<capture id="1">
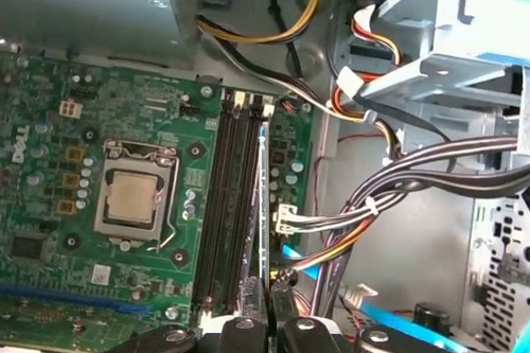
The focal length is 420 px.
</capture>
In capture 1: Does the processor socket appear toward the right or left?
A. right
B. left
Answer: B.
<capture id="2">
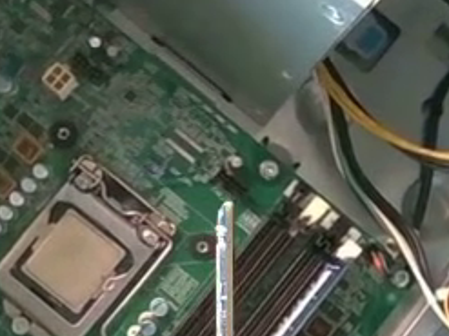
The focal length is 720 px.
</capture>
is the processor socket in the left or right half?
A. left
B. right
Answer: A.
